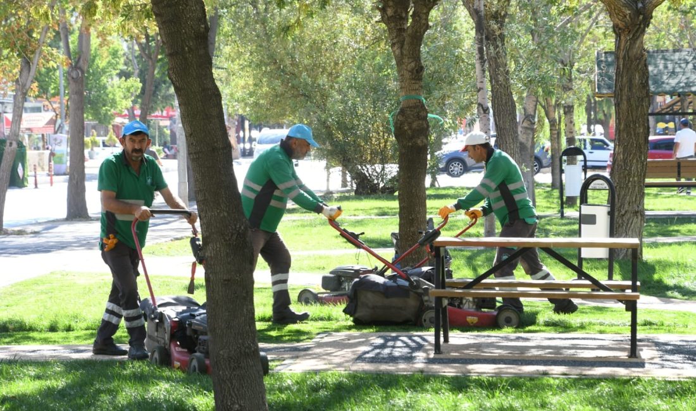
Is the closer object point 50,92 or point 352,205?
point 352,205

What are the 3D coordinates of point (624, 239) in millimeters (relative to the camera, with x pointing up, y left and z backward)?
(-228, -1860, -6547)

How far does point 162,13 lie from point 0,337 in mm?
5859

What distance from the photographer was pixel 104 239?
7473 mm

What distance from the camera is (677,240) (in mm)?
15266

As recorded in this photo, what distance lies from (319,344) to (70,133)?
17.5 metres

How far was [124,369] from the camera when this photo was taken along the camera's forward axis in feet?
22.1

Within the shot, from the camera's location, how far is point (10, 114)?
75188mm

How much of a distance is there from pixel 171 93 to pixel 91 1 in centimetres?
6351

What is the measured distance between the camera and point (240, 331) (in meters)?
4.54

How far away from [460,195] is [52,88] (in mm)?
41220

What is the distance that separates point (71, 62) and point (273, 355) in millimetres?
17699

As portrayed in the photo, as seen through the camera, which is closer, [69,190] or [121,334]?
[121,334]

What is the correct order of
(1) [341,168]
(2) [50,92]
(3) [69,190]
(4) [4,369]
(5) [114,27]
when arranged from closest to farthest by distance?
1. (4) [4,369]
2. (5) [114,27]
3. (3) [69,190]
4. (1) [341,168]
5. (2) [50,92]

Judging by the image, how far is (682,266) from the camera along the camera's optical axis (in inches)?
486

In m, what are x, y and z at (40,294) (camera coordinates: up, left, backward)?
(-1.11, 3.86, -12.19)

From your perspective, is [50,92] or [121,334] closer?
[121,334]

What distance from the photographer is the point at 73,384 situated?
6.18 m

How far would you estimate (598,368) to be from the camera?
245 inches

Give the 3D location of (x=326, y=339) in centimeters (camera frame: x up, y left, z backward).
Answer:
(-110, 17, -802)

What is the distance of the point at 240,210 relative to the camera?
15.1ft

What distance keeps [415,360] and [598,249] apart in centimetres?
579

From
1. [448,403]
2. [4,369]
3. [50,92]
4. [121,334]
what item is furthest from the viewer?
[50,92]
